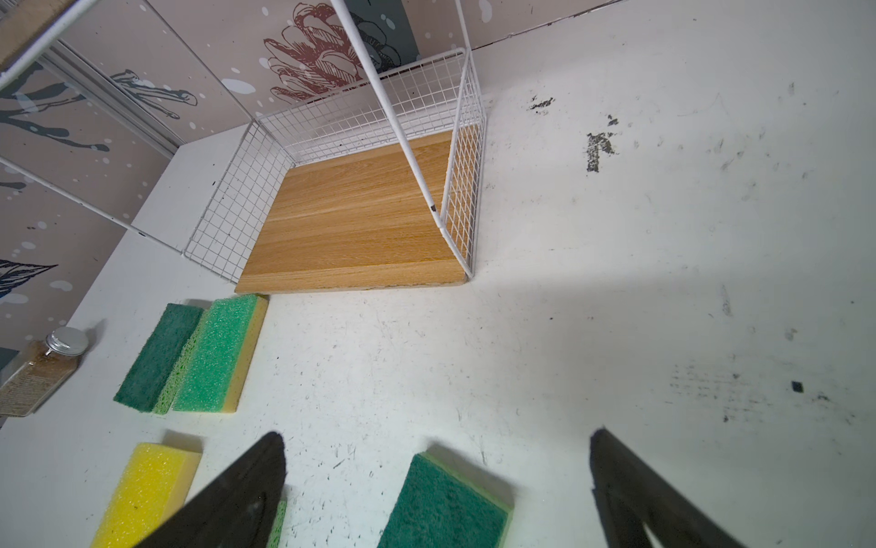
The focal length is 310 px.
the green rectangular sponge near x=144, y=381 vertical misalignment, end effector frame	17.8 centimeters down
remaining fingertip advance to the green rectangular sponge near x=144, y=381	20.2 centimeters
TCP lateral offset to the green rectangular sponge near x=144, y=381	33.2 centimeters left
